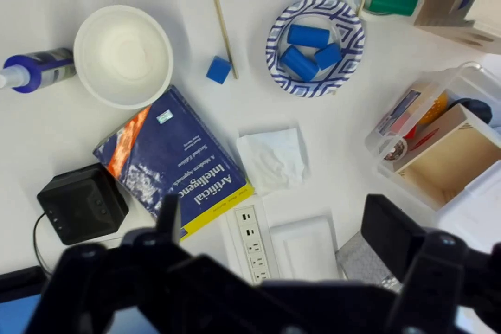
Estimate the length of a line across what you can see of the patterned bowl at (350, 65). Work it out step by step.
True size ≈ 15.1 cm
Edge pixels: (265, 48), (363, 48)
Size in pixels = 363 − 265 = 98 px
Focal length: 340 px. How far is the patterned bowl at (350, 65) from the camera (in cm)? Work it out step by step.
Depth = focal length × true size ÷ size in pixels = 340 × 15.1 ÷ 98 = 52.4 cm
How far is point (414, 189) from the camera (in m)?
0.570
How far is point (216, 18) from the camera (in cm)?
55.7
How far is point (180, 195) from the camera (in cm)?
63.8
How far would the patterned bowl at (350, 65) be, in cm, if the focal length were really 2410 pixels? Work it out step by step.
Depth = focal length × true size ÷ size in pixels = 2410 × 15.1 ÷ 98 = 371.3 cm
